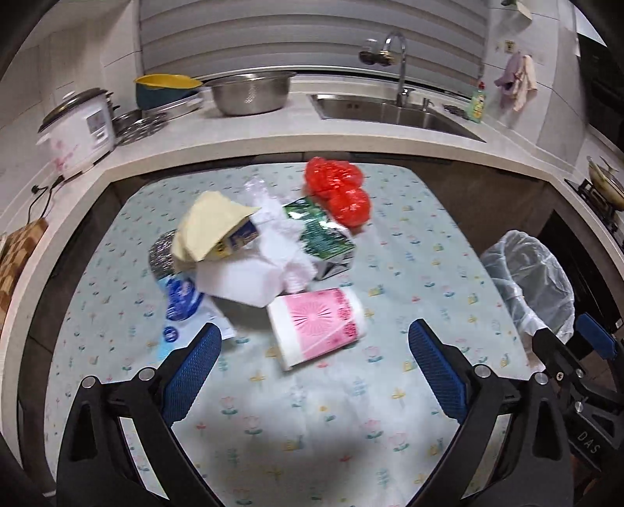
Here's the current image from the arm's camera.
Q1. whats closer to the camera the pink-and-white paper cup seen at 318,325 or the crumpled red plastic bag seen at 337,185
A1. pink-and-white paper cup

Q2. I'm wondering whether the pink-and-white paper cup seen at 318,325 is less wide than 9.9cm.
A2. yep

